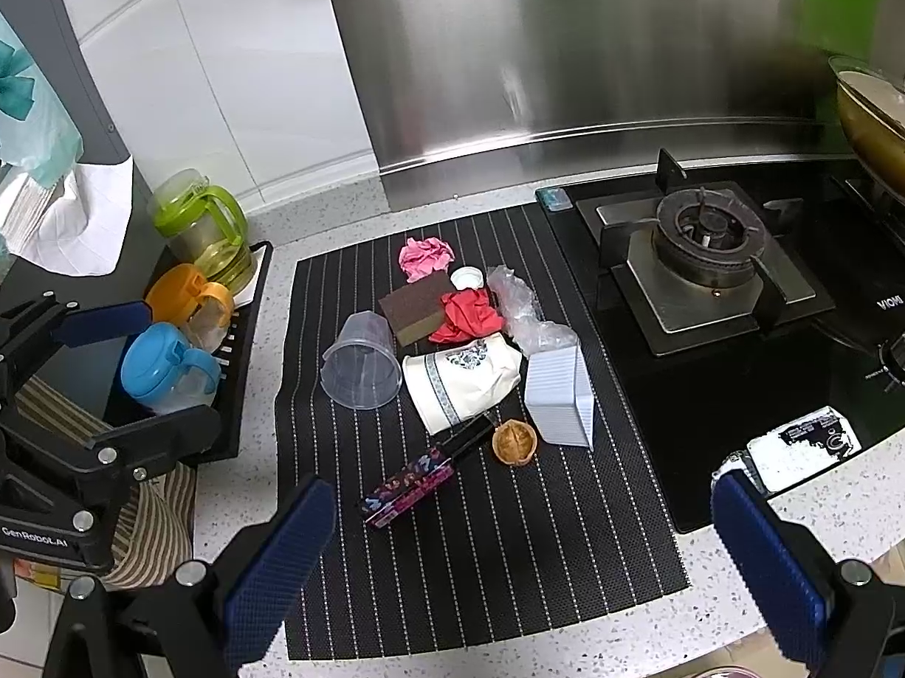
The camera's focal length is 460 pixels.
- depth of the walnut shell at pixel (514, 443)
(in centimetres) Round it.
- ~34 centimetres
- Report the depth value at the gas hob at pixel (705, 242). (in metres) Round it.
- ~0.41 metres
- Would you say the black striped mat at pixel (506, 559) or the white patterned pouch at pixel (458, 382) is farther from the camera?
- the white patterned pouch
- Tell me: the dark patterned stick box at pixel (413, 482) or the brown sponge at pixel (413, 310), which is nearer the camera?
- the dark patterned stick box
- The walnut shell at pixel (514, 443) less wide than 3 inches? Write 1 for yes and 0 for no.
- 1
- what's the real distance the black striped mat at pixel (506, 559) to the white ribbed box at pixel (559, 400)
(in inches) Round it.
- ~5 inches
